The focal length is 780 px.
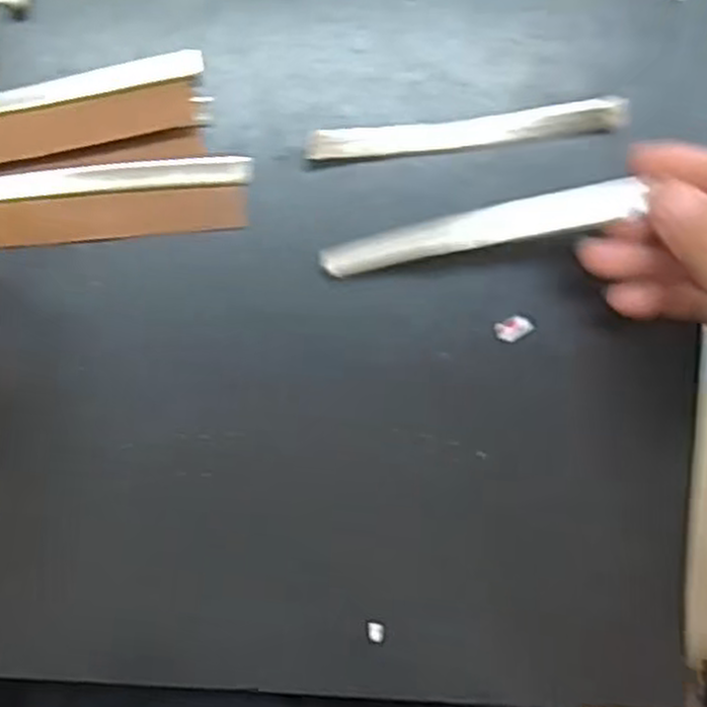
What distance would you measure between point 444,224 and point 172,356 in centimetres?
12.2

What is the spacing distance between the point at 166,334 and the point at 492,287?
0.137 metres

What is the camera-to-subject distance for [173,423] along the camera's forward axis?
0.328m

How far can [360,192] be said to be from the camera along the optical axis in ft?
1.105

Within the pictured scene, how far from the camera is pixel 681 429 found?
359mm

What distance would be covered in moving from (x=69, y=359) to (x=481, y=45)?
21.4cm

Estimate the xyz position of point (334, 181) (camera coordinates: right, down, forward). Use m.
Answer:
(-0.012, -0.071, 0.334)

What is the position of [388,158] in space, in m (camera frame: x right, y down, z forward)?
(0.009, -0.079, 0.334)

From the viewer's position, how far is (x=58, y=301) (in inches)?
12.28

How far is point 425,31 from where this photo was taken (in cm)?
33.7

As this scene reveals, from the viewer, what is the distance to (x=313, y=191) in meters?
0.332

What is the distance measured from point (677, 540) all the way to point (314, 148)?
0.729 ft

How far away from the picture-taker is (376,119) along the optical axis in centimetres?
33.5

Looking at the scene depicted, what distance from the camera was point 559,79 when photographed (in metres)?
0.348

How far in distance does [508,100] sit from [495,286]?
75 mm

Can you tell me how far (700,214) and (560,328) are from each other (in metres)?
0.067

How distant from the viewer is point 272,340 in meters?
0.333

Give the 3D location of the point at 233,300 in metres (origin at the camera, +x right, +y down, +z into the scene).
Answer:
(-0.054, -0.022, 0.328)
